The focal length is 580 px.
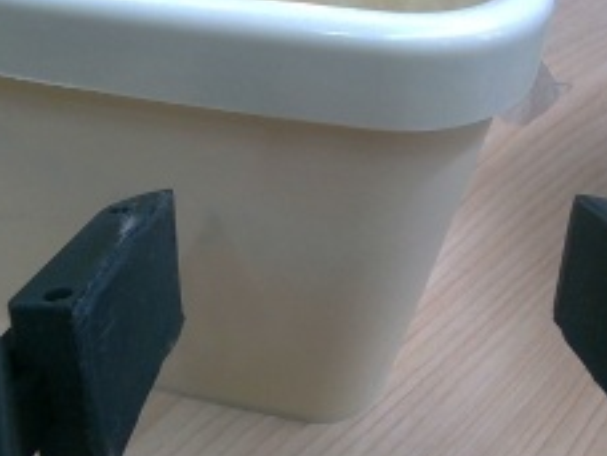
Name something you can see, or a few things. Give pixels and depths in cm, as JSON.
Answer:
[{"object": "cream square tub", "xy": [286, 68], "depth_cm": 9.0}]

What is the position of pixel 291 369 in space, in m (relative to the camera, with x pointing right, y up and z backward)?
(-0.003, -0.041, -0.171)

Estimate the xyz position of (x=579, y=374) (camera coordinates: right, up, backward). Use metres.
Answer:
(0.103, -0.055, -0.214)

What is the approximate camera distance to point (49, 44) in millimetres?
95

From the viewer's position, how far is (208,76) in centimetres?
9.4

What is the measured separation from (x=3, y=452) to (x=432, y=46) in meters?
0.076

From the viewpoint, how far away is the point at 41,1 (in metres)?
0.091

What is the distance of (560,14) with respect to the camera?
399 mm

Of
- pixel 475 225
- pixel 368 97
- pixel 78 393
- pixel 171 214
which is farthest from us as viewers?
pixel 475 225

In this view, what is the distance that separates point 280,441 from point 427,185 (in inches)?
4.56

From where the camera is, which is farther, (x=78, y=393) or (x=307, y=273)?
(x=307, y=273)

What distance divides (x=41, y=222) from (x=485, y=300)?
169 mm

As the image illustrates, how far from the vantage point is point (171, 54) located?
0.303 feet

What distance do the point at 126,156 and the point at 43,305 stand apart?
5.5cm

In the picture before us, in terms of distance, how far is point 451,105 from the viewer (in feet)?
0.308

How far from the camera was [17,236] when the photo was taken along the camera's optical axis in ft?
0.495

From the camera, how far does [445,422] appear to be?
19.9cm

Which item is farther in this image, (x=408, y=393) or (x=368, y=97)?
(x=408, y=393)
